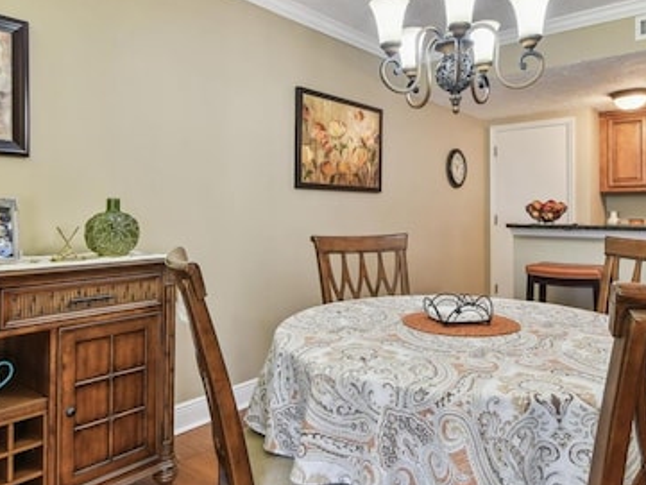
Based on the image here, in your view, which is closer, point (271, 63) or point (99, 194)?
point (99, 194)

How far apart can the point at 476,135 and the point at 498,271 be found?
1.46 meters

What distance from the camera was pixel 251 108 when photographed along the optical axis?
112 inches

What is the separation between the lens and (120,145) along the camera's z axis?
2299 millimetres

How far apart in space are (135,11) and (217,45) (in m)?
0.47

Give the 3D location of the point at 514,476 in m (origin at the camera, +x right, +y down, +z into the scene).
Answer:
(0.39, 0.47, 1.04)

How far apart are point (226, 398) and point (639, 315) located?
819mm

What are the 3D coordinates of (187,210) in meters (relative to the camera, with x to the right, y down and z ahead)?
(-0.71, -0.18, 2.57)

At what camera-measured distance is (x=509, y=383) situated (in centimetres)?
110

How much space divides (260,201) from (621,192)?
13.4ft

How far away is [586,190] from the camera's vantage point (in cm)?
477

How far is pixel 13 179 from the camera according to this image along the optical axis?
1.98 metres

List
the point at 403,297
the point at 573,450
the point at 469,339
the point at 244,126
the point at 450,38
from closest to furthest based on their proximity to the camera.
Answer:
the point at 573,450 → the point at 469,339 → the point at 450,38 → the point at 403,297 → the point at 244,126

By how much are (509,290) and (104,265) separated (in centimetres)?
437

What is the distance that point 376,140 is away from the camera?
12.2 feet

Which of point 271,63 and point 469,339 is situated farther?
point 271,63

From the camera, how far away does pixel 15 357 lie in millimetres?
1905

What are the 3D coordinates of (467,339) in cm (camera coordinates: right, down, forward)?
(42, 28, 145)

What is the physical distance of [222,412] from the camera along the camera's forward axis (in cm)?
111

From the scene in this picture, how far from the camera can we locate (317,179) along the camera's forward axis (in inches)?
128

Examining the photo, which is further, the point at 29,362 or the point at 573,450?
the point at 29,362

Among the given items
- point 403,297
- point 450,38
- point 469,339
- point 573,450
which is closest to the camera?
point 573,450

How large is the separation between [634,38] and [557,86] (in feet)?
2.80
